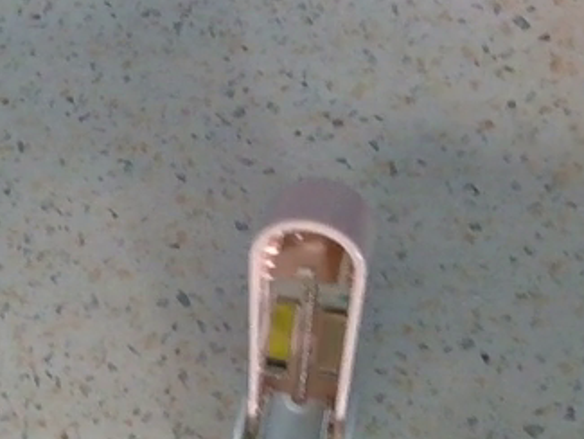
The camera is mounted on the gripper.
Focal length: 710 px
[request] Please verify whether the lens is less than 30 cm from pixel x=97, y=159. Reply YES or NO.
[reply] YES.
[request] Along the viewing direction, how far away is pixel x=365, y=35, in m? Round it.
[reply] 0.22 m.
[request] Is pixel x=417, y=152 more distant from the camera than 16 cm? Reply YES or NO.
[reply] YES.
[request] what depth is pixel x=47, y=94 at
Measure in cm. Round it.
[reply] 22 cm.
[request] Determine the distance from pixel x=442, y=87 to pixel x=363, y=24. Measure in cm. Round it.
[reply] 3 cm.
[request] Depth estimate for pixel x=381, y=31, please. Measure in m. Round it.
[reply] 0.22 m.
